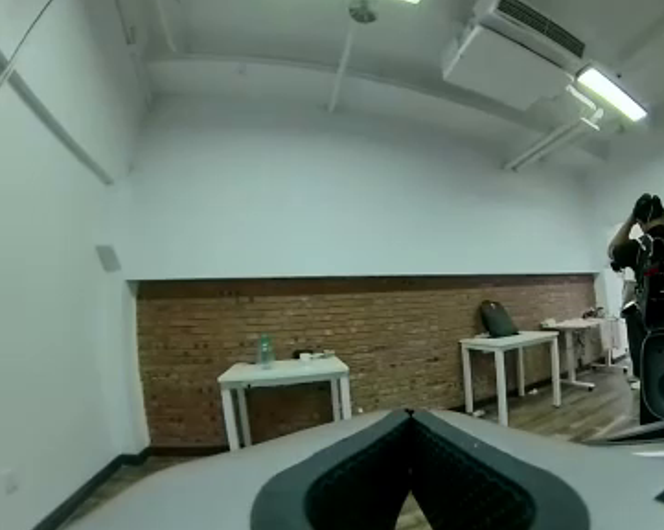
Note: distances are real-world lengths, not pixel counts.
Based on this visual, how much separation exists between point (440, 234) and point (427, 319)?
0.84m

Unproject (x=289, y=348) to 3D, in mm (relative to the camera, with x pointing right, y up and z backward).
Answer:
(-362, -681, -2287)

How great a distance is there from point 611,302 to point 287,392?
14.592 feet

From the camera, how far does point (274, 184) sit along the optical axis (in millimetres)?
2381

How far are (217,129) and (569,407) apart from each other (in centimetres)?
415.4

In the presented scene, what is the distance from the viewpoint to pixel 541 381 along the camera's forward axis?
252.9cm

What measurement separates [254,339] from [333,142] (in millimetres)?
1864

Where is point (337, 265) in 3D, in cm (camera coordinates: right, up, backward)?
(4.3, -0.7, -233.4)

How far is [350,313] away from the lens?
2410 millimetres

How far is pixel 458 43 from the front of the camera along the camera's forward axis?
1.53 m

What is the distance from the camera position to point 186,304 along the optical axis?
224.1cm

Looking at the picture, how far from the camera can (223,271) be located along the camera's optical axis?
219.3 centimetres

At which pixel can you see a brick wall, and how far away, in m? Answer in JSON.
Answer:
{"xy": [190, 345], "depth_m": 2.184}

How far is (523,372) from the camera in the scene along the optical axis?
247.6 cm

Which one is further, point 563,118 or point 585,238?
point 585,238

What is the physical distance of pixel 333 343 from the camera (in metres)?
2.34

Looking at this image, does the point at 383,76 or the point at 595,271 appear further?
the point at 595,271
